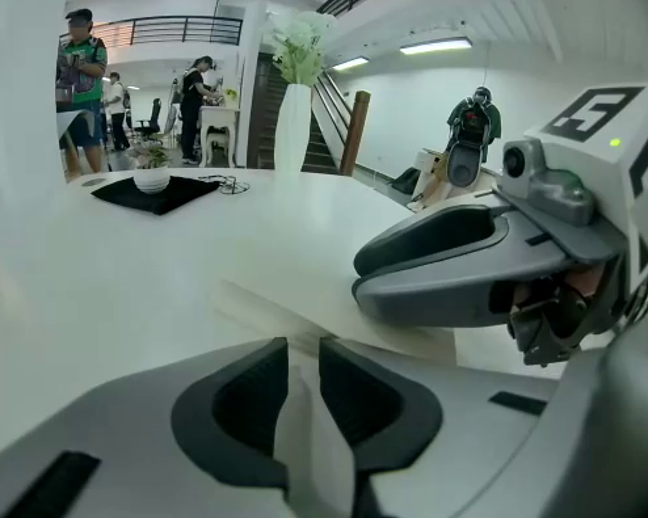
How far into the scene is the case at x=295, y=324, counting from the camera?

About 13.4 cm from the camera.

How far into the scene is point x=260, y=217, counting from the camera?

About 25.7 cm from the camera.

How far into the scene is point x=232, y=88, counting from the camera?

About 170.9 cm from the camera.

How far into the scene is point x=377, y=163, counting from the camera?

About 362.9 cm from the camera.

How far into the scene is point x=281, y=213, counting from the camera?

About 28.2 cm from the camera.

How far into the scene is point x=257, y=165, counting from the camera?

About 215.6 cm from the camera.

